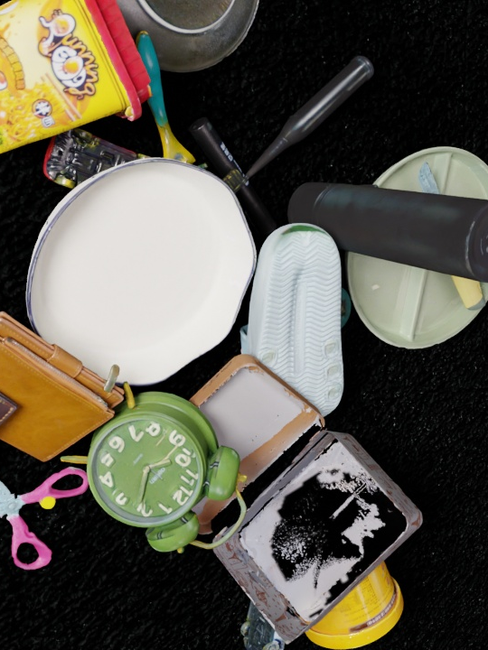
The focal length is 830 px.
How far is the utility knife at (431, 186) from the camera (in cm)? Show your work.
Edges: (419, 168), (479, 309)
Physical span across the line of sight ≈ 17.0 cm
Apparent span = √((479 - 419)² + (309 - 168)²) = 153 px
Depth = focal length · physical span / apparent span = 830 · 17.0 / 153 = 92.2 cm
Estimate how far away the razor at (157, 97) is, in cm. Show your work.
Edges: (139, 32), (187, 163)
Physical span across the line of sight ≈ 12.0 cm
Apparent span = √((187 - 139)² + (163 - 32)²) = 140 px
Depth = focal length · physical span / apparent span = 830 · 12.0 / 140 = 71.1 cm
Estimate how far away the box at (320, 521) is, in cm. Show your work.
Edges: (206, 384), (381, 577)
Physical span across the line of sight ≈ 25.8 cm
Apparent span = √((381 - 206)² + (577 - 384)²) = 261 px
Depth = focal length · physical span / apparent span = 830 · 25.8 / 261 = 82.0 cm
